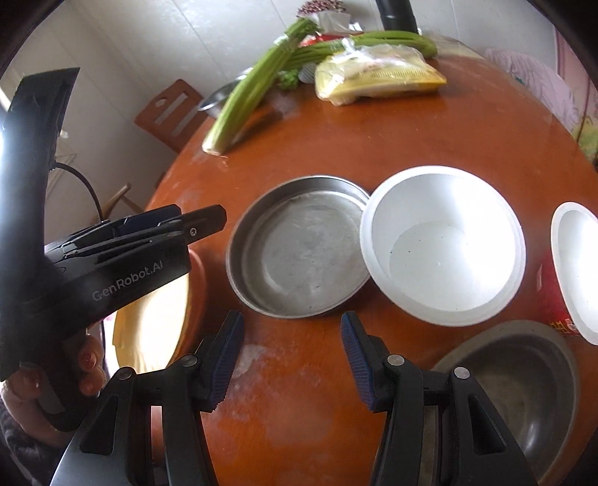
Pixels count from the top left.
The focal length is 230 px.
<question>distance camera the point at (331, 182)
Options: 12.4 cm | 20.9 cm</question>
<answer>20.9 cm</answer>
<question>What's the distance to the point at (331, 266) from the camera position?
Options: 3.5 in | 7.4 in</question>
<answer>7.4 in</answer>
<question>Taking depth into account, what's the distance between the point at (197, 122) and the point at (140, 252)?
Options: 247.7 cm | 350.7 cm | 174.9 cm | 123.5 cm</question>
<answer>123.5 cm</answer>
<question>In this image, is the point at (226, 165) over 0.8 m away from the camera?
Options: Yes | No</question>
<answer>No</answer>
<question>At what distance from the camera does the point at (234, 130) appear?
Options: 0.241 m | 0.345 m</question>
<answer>0.345 m</answer>
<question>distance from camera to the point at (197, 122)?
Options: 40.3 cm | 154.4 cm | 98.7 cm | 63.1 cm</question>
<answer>98.7 cm</answer>
